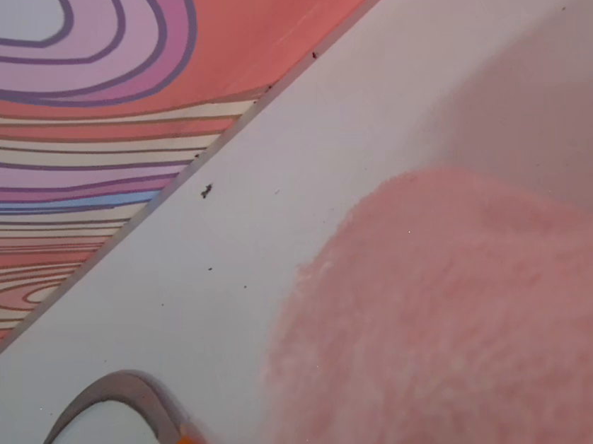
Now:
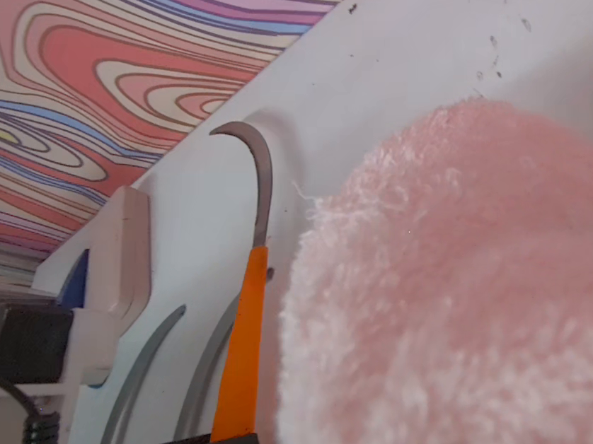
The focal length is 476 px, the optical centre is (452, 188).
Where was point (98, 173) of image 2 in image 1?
out of view
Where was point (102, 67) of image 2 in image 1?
out of view
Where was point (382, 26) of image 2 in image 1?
[247, 227]
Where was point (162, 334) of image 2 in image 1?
out of view
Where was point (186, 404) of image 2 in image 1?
out of view
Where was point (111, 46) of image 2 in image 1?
out of view
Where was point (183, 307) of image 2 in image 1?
out of view
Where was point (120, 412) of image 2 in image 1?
out of view
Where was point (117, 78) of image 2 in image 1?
out of view
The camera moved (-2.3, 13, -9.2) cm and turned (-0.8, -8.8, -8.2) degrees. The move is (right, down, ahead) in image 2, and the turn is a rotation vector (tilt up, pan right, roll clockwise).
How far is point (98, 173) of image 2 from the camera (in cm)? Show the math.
Same point in image 1: out of view, so can't triangulate
Estimated depth ~ 65.3 cm
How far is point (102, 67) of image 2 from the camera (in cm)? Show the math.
Same point in image 1: out of view, so can't triangulate
Estimated depth ~ 52.4 cm
